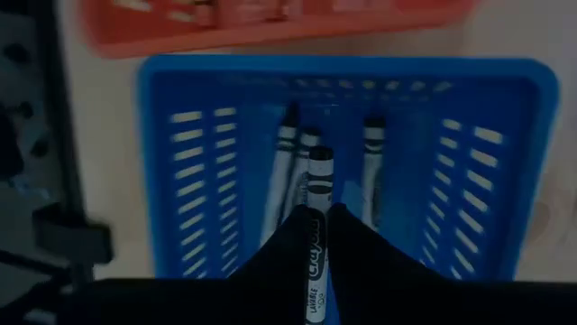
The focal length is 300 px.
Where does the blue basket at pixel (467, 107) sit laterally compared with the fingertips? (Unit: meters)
right by 0.049

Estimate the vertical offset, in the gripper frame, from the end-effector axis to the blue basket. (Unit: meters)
up by 0.039

